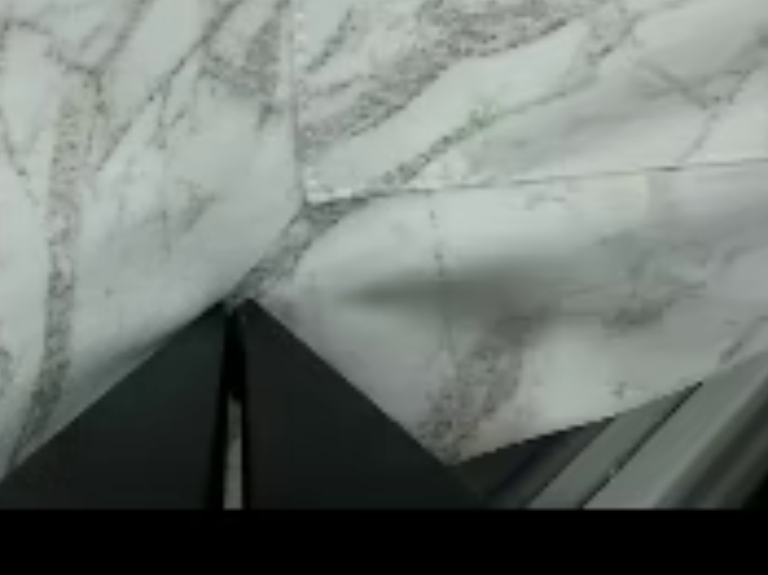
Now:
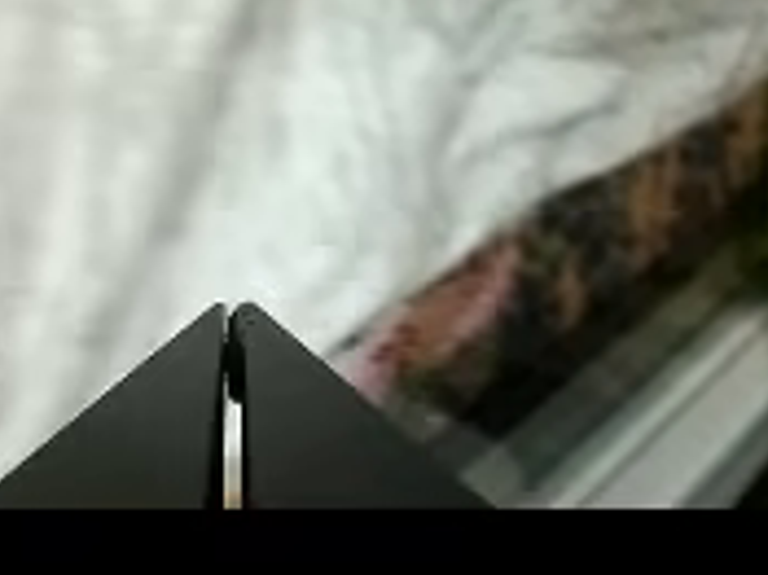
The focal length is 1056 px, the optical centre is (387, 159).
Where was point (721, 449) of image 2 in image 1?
[733, 420]
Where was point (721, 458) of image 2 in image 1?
[731, 433]
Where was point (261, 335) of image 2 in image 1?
on the gripper
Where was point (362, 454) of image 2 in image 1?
on the gripper
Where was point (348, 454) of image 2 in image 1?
on the gripper
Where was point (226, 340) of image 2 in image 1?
on the gripper
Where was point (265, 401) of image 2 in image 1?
on the gripper
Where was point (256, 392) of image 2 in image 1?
on the gripper
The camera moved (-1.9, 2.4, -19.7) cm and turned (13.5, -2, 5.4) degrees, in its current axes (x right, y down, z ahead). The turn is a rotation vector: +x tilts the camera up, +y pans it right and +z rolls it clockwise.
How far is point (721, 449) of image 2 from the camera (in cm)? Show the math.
In image 1: (733, 420)
Lens distortion: small
Corrected for the turn = (733, 420) rotated by (-13.5, 2, -5.4) degrees = (846, 670)
Shift in y = 670 − 449 = 221 px
Pixels from centre = 670 − 159 = 511 px
Depth = (focal length × move down − pixels from centre × move ahead) ÷ shift = (1056 × 2.4 − 511 × (-19.7)) ÷ 221 = (2534.4 − (-10066.7)) ÷ 221 = 12601.1 ÷ 221 = 57.0 cm
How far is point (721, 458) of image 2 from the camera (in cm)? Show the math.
In image 1: (731, 433)
Lens distortion: small
Corrected for the turn = (731, 433) rotated by (-13.5, 2, -5.4) degrees = (846, 686)
Shift in y = 686 − 458 = 228 px
Pixels from centre = 686 − 159 = 527 px
Depth = (focal length × move down − pixels from centre × move ahead) ÷ shift = (1056 × 2.4 − 527 × (-19.7)) ÷ 228 = (2534.4 − (-10381.9)) ÷ 228 = 12916.3 ÷ 228 = 56.7 cm
